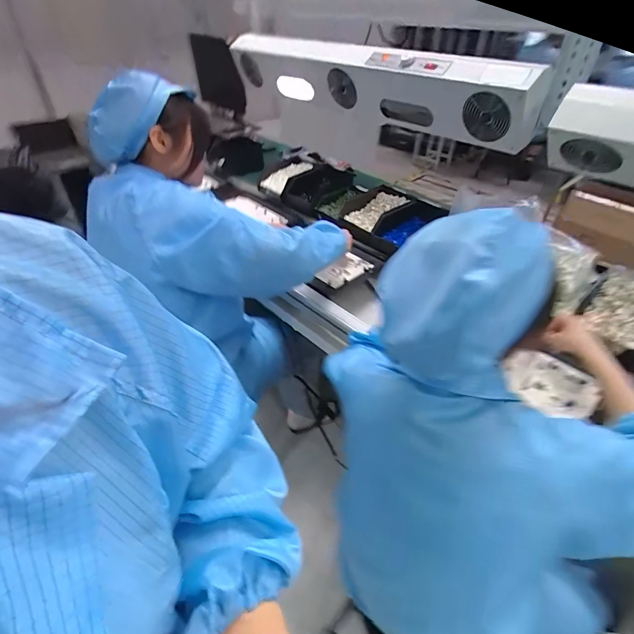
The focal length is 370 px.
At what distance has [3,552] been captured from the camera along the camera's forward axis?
0.465 ft

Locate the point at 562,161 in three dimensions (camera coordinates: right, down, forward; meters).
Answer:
(0.496, -0.315, 0.751)

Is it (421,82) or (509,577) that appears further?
(421,82)

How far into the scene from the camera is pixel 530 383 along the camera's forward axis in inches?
30.27

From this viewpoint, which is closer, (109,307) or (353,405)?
(109,307)

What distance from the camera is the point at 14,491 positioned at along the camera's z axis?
14.5 cm

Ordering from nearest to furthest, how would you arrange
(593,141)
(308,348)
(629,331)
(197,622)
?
(197,622) → (593,141) → (629,331) → (308,348)

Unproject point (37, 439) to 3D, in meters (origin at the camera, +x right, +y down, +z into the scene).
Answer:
(-0.117, 0.052, 0.156)

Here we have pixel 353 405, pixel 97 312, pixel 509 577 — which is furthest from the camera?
pixel 353 405

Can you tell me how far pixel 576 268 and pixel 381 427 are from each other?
1.970 feet

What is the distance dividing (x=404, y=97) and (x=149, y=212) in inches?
25.35

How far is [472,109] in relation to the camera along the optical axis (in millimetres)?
734

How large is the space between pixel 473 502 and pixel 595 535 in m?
0.136

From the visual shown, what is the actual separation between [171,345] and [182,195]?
1.956 ft

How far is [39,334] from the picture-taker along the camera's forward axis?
0.166m

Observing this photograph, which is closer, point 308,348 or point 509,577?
point 509,577

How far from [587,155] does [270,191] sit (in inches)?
37.34

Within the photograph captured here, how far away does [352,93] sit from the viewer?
0.972m

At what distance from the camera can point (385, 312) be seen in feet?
1.459

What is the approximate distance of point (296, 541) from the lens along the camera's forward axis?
1.085 ft

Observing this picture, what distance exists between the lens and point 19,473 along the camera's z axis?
147mm

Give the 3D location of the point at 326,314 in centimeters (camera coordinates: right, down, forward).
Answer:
(2.4, -0.6, 93.6)

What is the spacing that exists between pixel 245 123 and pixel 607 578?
1744 millimetres
